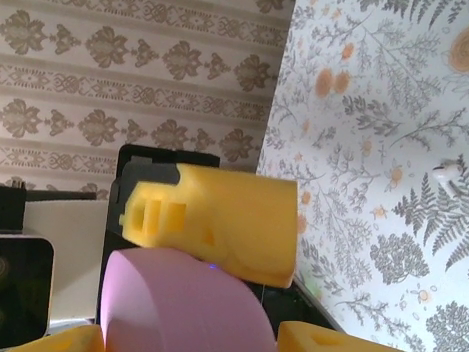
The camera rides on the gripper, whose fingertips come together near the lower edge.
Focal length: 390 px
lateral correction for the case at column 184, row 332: 0.2 cm left.
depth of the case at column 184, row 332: 7.1 cm.
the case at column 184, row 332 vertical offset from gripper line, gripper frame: 1.9 cm up.
